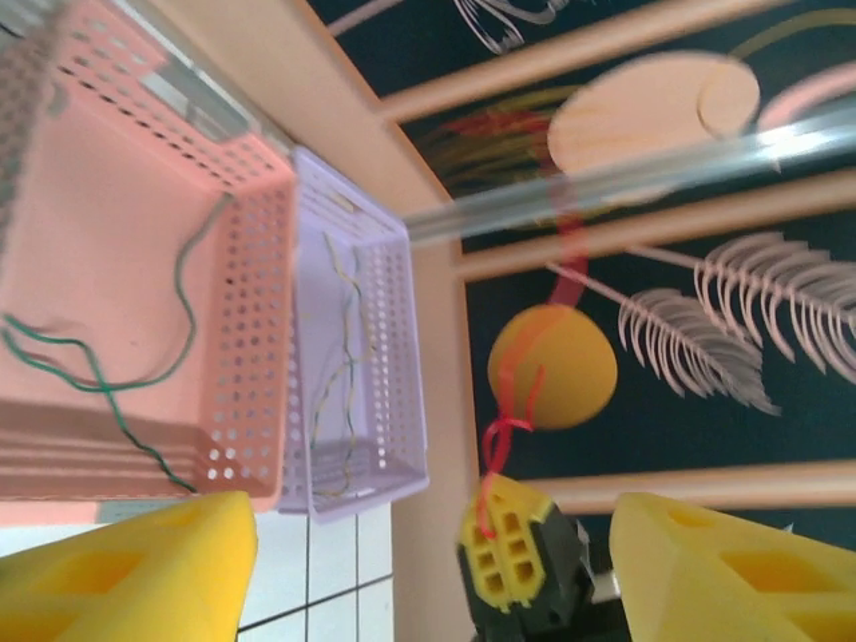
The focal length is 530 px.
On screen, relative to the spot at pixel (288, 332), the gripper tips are lower.
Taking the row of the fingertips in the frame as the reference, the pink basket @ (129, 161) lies above it.
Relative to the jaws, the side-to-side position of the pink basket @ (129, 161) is 9.1 inches to the left.
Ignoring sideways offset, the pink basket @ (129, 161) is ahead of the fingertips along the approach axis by 13.6 inches.
